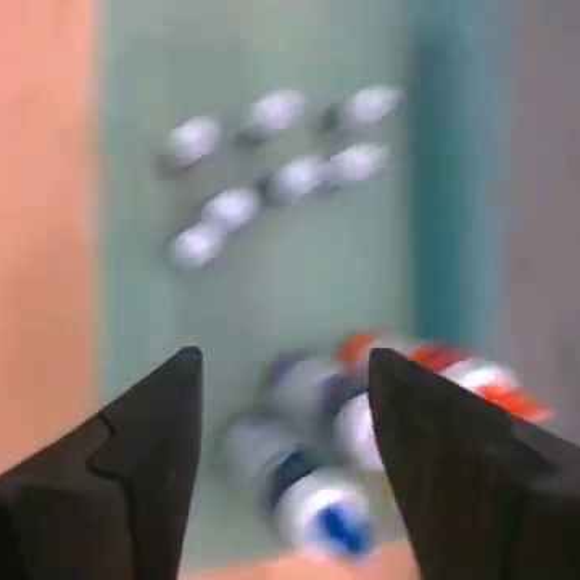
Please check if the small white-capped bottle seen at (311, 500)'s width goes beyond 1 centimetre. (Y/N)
Y
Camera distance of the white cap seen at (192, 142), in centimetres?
around 23.0 centimetres
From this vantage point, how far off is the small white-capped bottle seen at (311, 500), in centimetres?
around 19.5 centimetres
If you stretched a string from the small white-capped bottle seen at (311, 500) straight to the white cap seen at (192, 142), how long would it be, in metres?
around 0.155 metres
